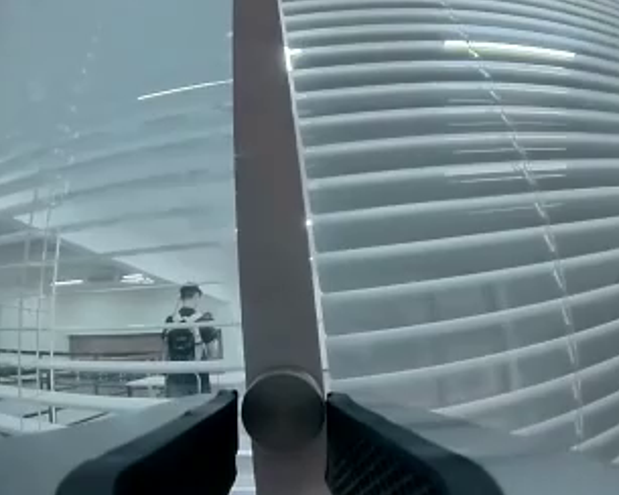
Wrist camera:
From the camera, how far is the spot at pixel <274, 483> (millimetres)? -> Maybe 103 mm.
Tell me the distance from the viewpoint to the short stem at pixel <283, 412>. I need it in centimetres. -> The short stem at pixel <283, 412> sits about 10.3 cm away.
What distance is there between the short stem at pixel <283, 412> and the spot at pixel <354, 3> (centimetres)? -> I get 24.9 cm.
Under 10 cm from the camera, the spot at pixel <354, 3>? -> No
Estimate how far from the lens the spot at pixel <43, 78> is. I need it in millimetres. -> Its depth is about 189 mm.
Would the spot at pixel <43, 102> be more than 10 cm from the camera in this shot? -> Yes
